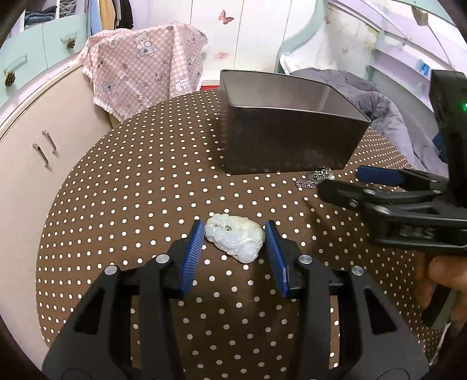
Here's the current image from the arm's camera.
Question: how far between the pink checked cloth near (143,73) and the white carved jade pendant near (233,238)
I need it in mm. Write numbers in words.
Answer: eight hundred sixty-two millimetres

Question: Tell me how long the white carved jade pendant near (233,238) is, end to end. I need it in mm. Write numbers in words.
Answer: forty-two millimetres

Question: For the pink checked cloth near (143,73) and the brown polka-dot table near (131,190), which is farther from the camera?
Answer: the pink checked cloth

